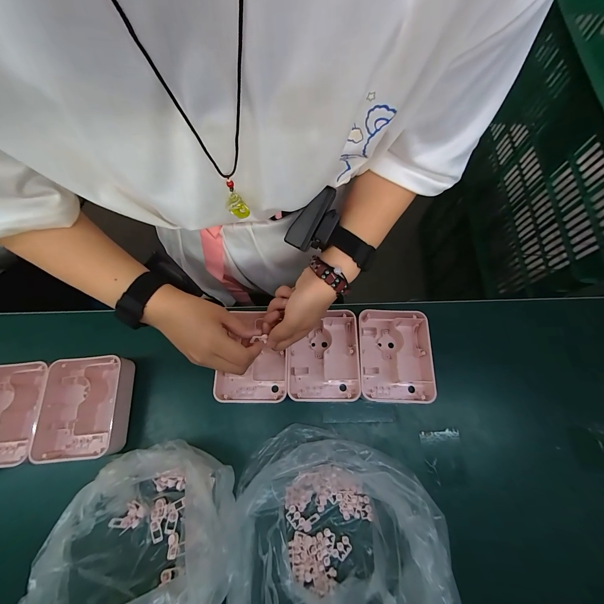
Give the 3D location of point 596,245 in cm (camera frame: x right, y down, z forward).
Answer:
(54.5, -10.4, 51.2)

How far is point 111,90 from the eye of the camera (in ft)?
0.477

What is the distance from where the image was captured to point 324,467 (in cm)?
36.1

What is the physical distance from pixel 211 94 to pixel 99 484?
405 millimetres

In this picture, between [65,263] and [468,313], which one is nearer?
[65,263]

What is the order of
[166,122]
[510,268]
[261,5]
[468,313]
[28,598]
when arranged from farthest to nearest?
[510,268] > [468,313] > [28,598] > [166,122] > [261,5]

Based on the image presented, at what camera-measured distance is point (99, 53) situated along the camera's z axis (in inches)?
5.19

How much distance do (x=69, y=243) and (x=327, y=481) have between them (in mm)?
391

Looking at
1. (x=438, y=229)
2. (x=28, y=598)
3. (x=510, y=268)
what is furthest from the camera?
(x=438, y=229)

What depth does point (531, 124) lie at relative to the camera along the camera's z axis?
0.661 m

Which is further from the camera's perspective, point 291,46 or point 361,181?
point 361,181

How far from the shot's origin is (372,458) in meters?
0.333

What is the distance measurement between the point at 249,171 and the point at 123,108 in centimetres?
8.4

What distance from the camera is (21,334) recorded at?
477mm

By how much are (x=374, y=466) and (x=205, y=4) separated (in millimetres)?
417

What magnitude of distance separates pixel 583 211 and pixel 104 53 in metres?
0.758

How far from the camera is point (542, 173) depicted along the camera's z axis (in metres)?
0.631

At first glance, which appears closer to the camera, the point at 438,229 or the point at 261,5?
the point at 261,5

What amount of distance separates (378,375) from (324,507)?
0.596ft

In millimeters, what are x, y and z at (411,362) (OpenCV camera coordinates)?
(165, 91, 415)

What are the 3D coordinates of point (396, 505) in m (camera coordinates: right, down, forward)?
(0.103, 0.220, 0.300)

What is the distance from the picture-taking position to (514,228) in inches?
28.56

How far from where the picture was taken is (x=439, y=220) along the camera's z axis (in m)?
1.141
